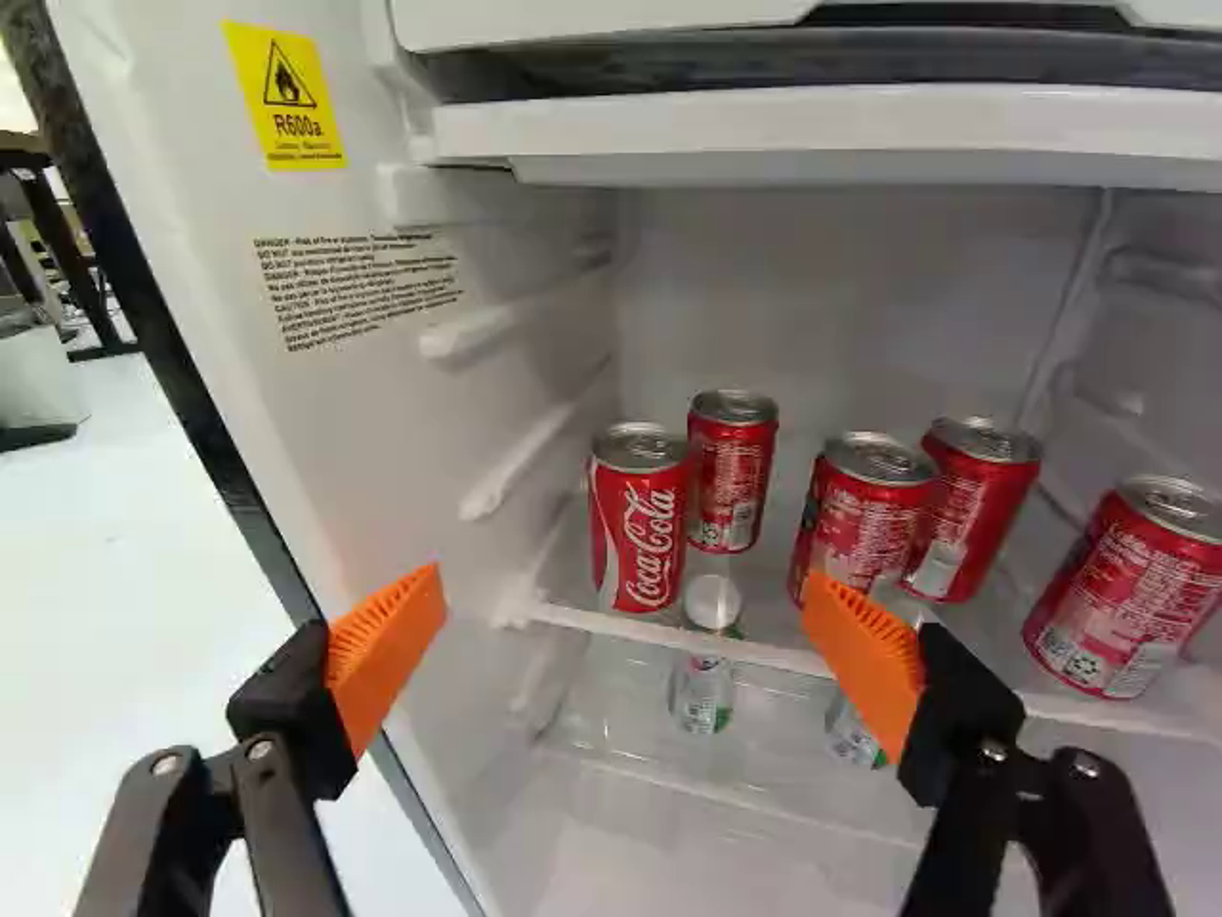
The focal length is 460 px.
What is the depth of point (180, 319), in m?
0.115
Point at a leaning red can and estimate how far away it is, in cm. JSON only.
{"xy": [972, 507], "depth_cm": 24.4}
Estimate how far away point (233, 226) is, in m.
0.115
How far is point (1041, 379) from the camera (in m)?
0.380
